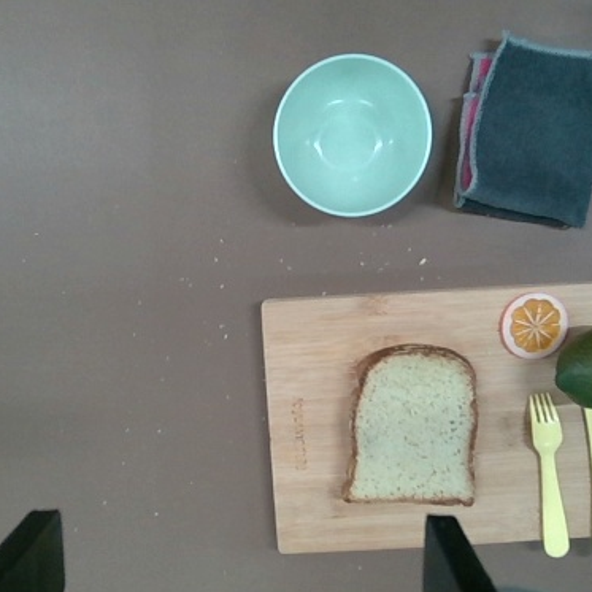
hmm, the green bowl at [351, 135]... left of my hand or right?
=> right
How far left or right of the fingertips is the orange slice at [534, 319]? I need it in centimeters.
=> Maybe 22.2 centimeters right.
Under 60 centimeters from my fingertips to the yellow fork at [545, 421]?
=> Yep
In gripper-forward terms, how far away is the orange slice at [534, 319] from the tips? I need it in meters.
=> 0.359 meters or so.
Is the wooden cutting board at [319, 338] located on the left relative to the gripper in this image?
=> Nope
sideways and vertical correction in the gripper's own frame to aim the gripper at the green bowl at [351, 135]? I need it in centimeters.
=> Shift 6.4 centimeters right and 15.8 centimeters up.
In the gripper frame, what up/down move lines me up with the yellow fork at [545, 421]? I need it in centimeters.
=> You'd move 8.3 centimeters down.
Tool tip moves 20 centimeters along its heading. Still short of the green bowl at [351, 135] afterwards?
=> Yep
